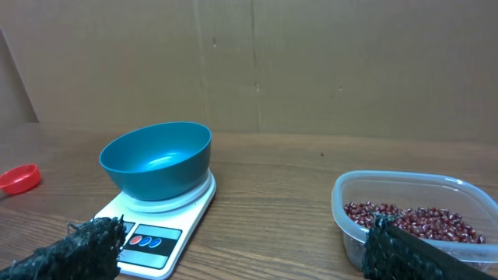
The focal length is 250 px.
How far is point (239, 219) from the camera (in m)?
0.369
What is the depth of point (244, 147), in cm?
58.2
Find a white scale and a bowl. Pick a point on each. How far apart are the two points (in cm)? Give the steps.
White scale: pixel (161, 222), depth: about 34.4 cm
Bowl: pixel (154, 160), depth: about 45.4 cm
Gap across the image: about 9.0 cm
Depth gap = 45.4 - 34.4 = 11.0 cm
Straight-line distance = sqrt(gap across the image^2 + depth gap^2) = sqrt(9.0^2 + 11.0^2) = 14.2 cm
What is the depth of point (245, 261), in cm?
30.3
